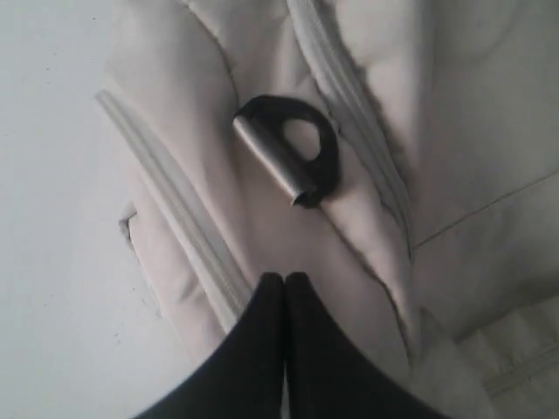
From this vantage point, how far off is pixel x=53, y=114 in centimetres? Roughly is fine. Say it as you would aloud.
Answer:
forty centimetres
From this vantage point, how far off is pixel x=59, y=285 in centimetres? Roughly is fine. Say it as you would aloud.
Answer:
thirty-six centimetres
From this vantage point, how far off is pixel x=18, y=161 in centimetres? Roughly is fine. Say it as you would aloud.
Answer:
thirty-nine centimetres
From this vantage point, how far off is pixel x=32, y=201 in centimetres? Roughly is fine. Say it as you would aloud.
Answer:
thirty-eight centimetres
